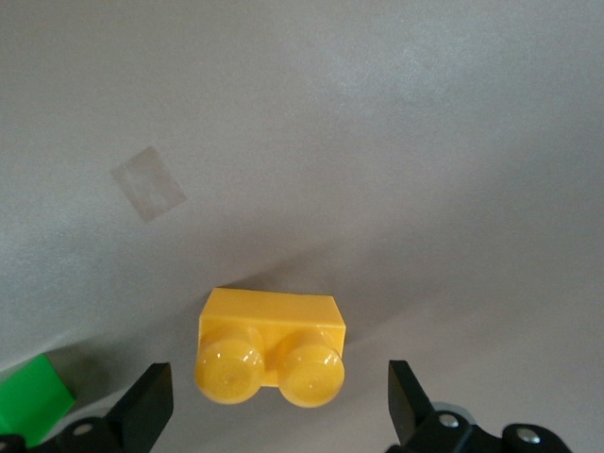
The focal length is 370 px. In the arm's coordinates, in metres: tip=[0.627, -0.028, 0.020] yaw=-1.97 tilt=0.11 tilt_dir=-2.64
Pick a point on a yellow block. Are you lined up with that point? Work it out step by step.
Yellow block: at (272, 347)
Where the gripper would land: (281, 368)
Offset right in the image ≈ -0.004 m
Offset up in the image ≈ 0.014 m
Image right, in the arm's axes = (cos(yaw), sin(yaw)) = (cos(-1.97), sin(-1.97)) = (-0.389, -0.921)
Image up, in the arm's axes = (-sin(yaw), cos(yaw)) = (0.921, -0.389)
Move = offset right * image right + offset up * image up = -0.004 * (-0.389, -0.921) + 0.014 * (0.921, -0.389) = (0.014, -0.002) m
Target = tip + move = (0.627, -0.028) + (0.014, -0.002) = (0.641, -0.030) m
Distance to move = sqrt(0.014^2 + (-0.002)^2) = 0.014 m
Lined up (within 0.02 m)? 0.014 < 0.02, so yes
